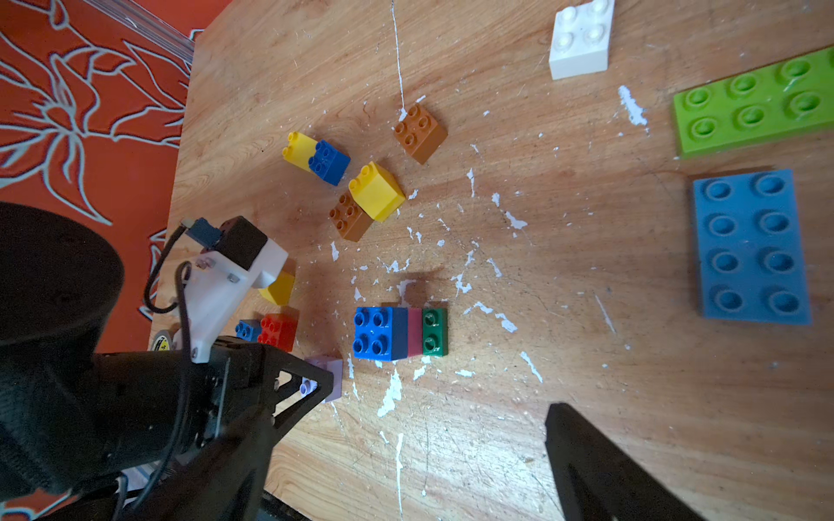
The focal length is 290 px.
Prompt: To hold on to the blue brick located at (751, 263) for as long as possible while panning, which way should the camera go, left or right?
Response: right

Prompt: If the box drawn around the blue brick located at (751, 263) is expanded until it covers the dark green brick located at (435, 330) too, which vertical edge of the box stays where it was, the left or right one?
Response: right

